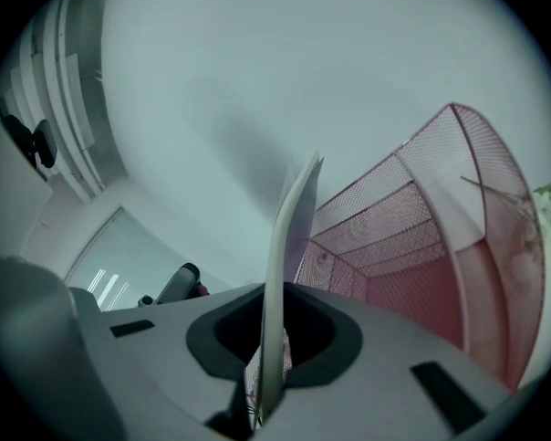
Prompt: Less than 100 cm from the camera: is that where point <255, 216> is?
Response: Yes.

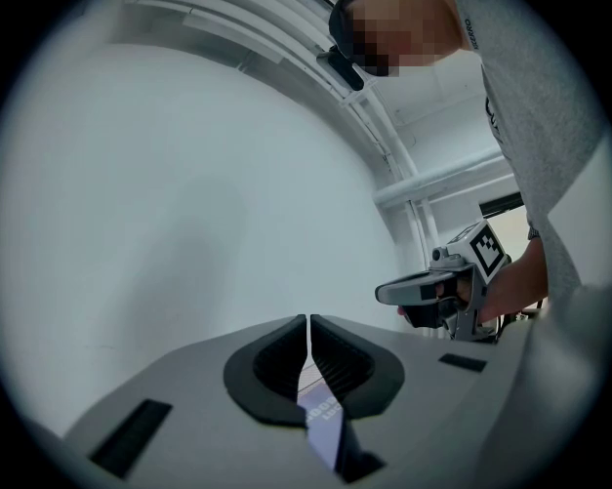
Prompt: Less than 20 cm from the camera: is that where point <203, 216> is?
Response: No.

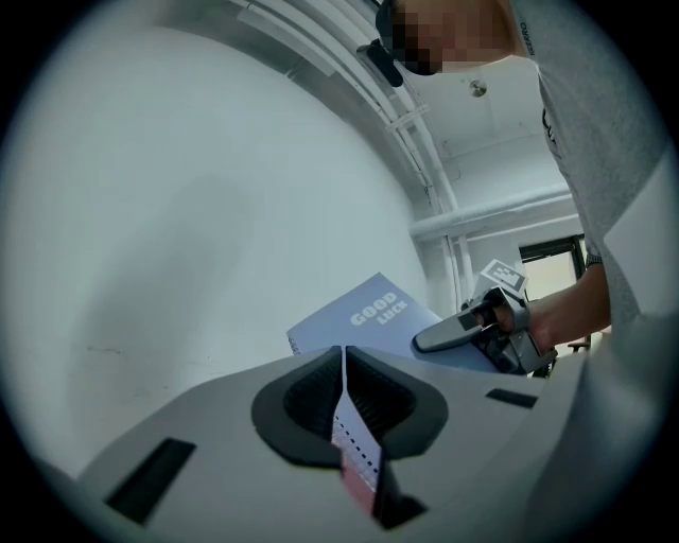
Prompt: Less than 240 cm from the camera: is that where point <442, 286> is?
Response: Yes.

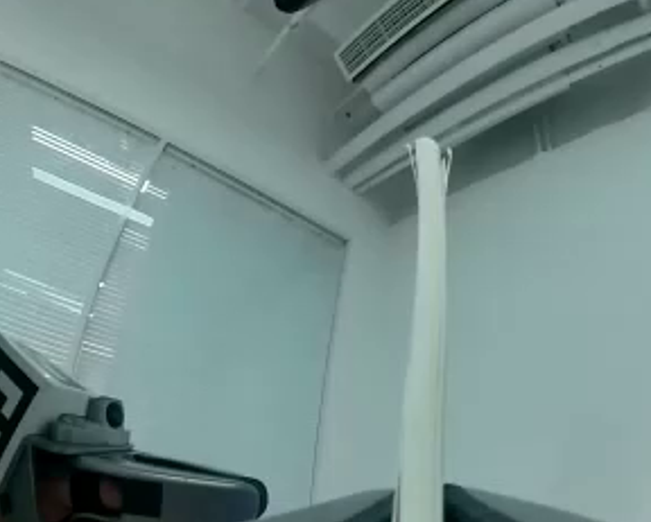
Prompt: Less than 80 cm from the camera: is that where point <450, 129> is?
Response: No.

